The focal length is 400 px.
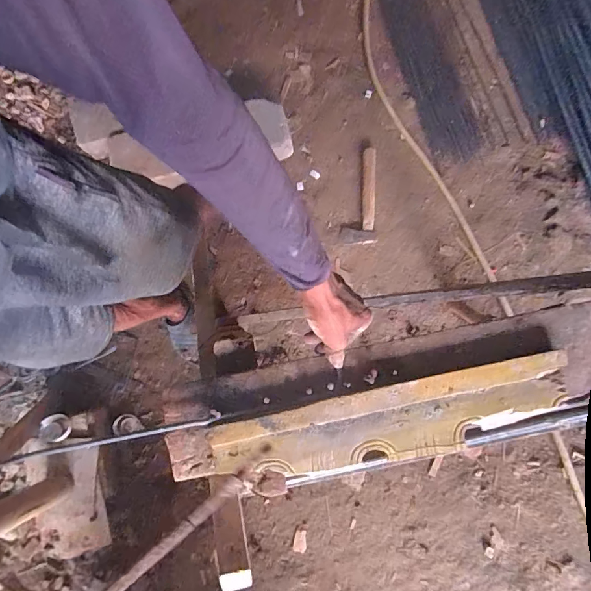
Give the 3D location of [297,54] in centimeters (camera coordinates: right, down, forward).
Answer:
(0.9, -99.3, 163.4)

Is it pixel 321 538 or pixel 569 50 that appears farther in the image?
pixel 569 50

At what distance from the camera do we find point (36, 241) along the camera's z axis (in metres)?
0.456

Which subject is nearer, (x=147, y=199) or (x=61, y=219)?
(x=61, y=219)

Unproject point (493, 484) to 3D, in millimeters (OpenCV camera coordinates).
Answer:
(593, 566, 1191)

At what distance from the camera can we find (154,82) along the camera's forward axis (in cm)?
26.6

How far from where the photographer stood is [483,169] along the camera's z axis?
4.848 feet

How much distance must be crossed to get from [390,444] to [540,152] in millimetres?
1502

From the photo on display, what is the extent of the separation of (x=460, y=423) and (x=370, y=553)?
92.3cm

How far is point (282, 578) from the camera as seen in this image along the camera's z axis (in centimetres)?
120.3

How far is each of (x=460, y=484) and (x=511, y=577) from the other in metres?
0.268

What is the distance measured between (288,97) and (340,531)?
164.6cm

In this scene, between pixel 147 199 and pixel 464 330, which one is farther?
pixel 147 199

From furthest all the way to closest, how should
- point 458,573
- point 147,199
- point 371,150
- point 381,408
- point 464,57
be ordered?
point 464,57, point 371,150, point 458,573, point 147,199, point 381,408

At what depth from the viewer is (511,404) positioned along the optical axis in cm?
48.6

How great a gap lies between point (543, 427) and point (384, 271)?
998mm

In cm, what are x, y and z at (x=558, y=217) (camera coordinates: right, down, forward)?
(90.9, -26.8, 137.3)

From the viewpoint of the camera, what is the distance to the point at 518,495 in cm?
117.3

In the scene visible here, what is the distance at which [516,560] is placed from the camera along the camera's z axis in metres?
1.138

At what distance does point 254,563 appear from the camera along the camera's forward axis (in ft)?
3.957

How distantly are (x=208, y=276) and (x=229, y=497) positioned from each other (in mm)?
725

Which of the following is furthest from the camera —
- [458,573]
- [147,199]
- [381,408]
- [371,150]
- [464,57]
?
[464,57]

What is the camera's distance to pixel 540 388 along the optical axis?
1.606 ft
